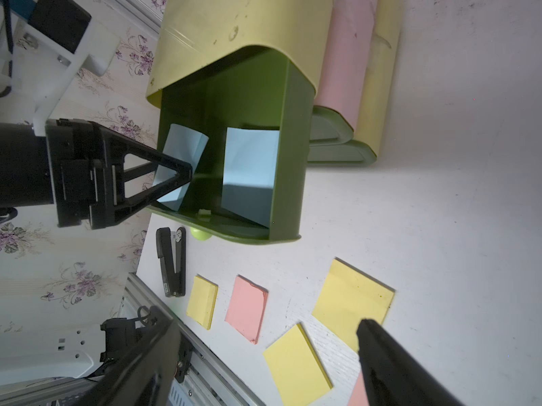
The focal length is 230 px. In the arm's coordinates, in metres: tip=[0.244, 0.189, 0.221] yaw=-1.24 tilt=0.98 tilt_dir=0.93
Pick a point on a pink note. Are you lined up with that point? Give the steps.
Pink note: pixel (245, 312)
Where the gripper would land if lowered vertically: (390, 298)
Gap right in the picture ≈ -0.222 m
Gap up in the picture ≈ -0.033 m
Picture right, in the arm's axes = (cos(yaw), sin(yaw)) = (cos(-1.24), sin(-1.24)) = (0.325, -0.946)
Picture up, in the arm's axes = (-sin(yaw), cos(yaw)) = (0.946, 0.325)
Move = gap right × picture right + gap up × picture up = -0.222 × (0.325, -0.946) + (-0.033) × (0.946, 0.325) = (-0.103, 0.199) m
Goal = tip + move = (0.244, 0.189) + (-0.103, 0.199) = (0.141, 0.388) m
Distance to move = √((-0.103)² + 0.199²) = 0.224 m
Lined up (within 0.02 m)? 0.224 ≥ 0.02, so no
